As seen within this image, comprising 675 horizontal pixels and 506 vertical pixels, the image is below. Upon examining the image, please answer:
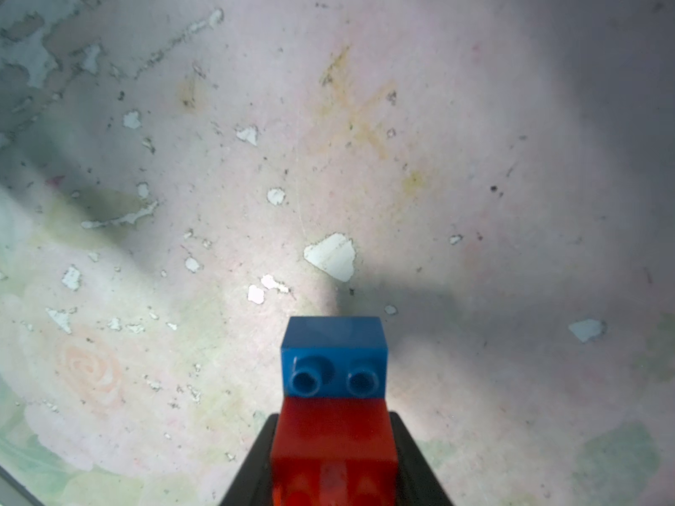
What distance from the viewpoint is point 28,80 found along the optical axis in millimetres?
114

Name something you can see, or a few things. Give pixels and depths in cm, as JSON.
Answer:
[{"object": "red brick", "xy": [333, 452], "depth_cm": 6.9}, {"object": "blue brick", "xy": [333, 359], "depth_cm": 8.2}]

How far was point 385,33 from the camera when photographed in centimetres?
9.9

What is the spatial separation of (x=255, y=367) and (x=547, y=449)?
13.3 cm

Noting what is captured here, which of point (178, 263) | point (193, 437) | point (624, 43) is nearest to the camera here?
point (624, 43)

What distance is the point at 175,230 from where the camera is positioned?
0.122 metres

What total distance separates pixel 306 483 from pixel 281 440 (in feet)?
0.035

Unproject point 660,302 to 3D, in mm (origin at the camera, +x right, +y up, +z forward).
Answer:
(118, -17, 110)

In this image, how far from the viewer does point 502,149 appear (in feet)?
0.339

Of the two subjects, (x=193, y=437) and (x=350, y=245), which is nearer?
(x=350, y=245)

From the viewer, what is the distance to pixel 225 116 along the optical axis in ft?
0.359

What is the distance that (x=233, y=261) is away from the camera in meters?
0.122

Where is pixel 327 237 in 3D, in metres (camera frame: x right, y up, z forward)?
(-0.004, 0.006, 0.116)

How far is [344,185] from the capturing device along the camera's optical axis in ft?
0.364

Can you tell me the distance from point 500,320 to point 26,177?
21.4cm

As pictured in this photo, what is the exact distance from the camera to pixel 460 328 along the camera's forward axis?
0.119 metres

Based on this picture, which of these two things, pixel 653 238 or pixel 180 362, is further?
pixel 180 362

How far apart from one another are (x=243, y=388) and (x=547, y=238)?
142 millimetres
